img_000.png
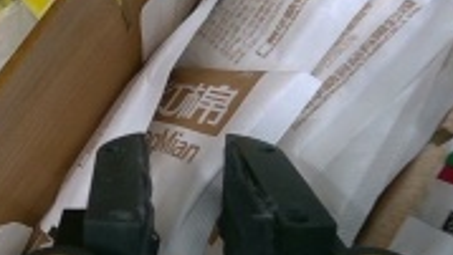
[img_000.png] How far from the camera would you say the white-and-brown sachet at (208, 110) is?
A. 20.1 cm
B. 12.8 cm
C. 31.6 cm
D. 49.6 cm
B
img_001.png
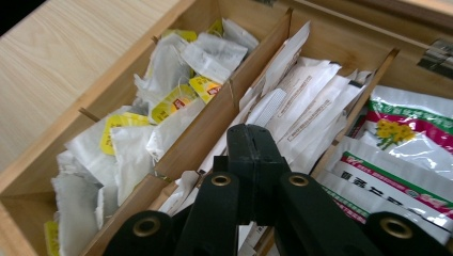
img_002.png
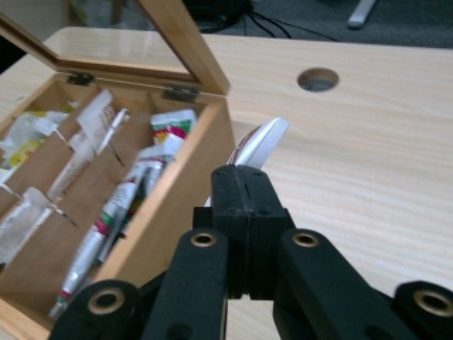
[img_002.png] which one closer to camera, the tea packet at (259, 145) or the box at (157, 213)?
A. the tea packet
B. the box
A
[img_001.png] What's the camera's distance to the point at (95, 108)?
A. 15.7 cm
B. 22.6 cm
A
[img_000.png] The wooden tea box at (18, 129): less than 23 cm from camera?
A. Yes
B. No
A
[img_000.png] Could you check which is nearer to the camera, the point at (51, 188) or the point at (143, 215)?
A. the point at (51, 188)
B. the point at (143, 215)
B
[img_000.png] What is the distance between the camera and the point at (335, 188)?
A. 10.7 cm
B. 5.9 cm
A
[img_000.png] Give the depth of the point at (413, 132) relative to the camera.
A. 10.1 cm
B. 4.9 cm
A
